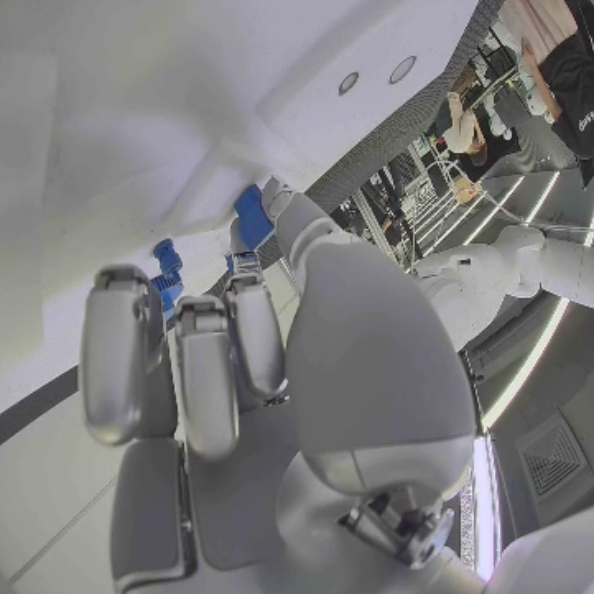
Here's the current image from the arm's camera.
* **pixel column 206, row 112/pixel column 394, row 196 farther from lens:** pixel column 394, row 196
* **estimated depth of pixel column 203, row 125:** 65 mm
* **lens-to-pixel column 219, row 120 distance:** 69 mm
* **pixel column 354, row 73 depth estimate:** 84 mm
* **sensor-to-pixel column 295, row 89 distance:** 75 mm
* **pixel column 147, row 175 observed depth:** 65 mm
* **dist pixel column 394, row 196 to pixel column 147, row 175:** 734 mm
